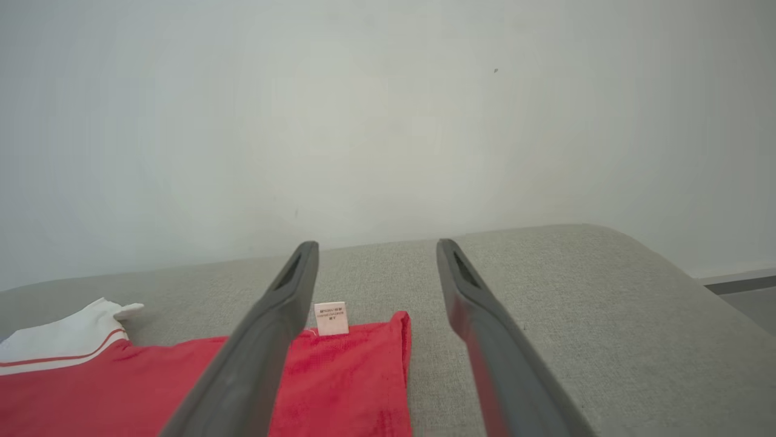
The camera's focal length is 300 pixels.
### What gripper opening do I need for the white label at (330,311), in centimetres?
I'd say 2.6 cm.

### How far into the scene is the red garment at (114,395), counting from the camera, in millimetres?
Close to 230 mm.

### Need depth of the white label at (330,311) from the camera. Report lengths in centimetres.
Its depth is about 25.3 cm.

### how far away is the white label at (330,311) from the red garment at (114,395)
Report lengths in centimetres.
It comes to 18.7 cm.

